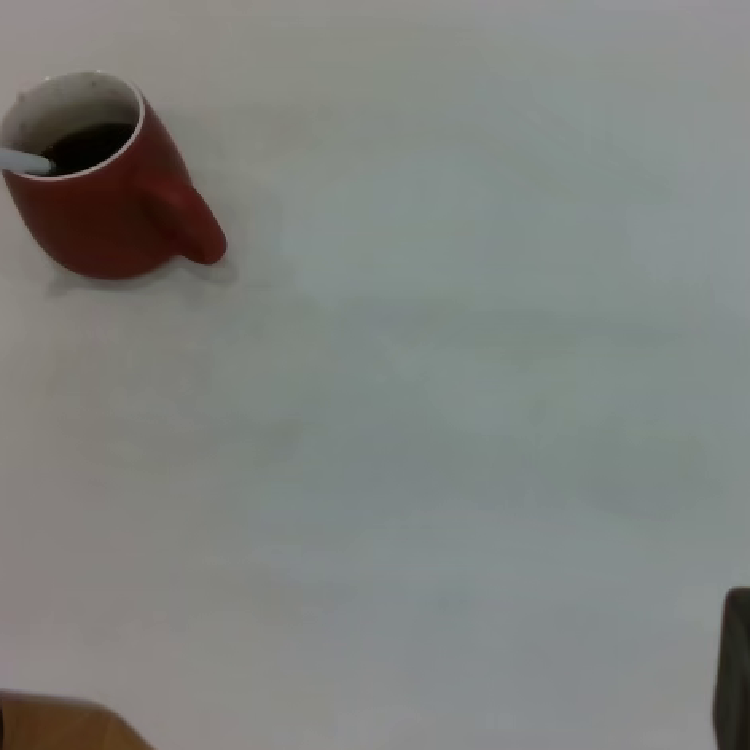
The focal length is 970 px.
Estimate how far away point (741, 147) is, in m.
0.622
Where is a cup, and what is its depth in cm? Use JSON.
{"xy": [101, 199], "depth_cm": 51.6}
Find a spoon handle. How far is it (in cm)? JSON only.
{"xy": [5, 156], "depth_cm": 49.3}
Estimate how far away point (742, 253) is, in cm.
58.2
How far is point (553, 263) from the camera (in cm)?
58.1
